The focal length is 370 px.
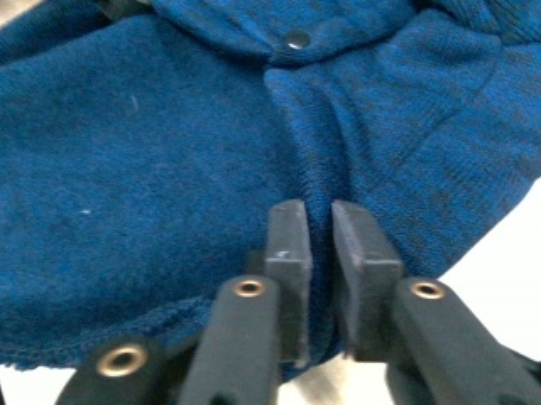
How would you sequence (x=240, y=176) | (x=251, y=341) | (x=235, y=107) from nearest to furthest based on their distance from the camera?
1. (x=251, y=341)
2. (x=240, y=176)
3. (x=235, y=107)

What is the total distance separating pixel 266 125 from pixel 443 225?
7.1cm

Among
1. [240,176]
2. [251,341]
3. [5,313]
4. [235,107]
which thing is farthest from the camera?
[235,107]

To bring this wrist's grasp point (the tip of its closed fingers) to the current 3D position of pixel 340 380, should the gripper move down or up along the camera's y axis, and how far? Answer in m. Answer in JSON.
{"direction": "down", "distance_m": 0.038}

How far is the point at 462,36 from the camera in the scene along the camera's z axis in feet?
0.47

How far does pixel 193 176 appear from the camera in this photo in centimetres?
12.8

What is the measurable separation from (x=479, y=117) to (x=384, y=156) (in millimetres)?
40

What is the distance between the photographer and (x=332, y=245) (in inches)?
3.84

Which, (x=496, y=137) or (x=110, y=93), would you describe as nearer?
(x=496, y=137)

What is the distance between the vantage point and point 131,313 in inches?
3.98

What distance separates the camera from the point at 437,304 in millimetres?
63

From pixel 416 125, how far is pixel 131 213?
0.10 meters

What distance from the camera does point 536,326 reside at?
0.359 feet

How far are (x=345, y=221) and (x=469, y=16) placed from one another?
0.12 meters

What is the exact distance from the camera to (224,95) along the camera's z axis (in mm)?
151

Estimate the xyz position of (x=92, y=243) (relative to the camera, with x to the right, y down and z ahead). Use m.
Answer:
(-0.053, 0.012, 0.110)

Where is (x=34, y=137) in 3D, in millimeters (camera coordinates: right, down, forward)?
(-88, -24, 138)

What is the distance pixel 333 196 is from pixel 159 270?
5.4cm

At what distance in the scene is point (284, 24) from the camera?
161 millimetres

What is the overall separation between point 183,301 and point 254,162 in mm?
52

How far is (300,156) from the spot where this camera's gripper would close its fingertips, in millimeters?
24

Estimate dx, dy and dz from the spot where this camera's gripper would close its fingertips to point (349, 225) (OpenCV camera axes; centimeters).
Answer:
(0.7, -0.3, -2.4)

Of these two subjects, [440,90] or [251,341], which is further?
[440,90]

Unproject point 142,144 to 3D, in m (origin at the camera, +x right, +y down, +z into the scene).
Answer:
(-0.048, -0.022, 0.141)

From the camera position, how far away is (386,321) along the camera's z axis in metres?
0.07

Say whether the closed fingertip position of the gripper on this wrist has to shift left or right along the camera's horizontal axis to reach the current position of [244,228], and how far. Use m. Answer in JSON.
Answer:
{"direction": "left", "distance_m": 0.020}
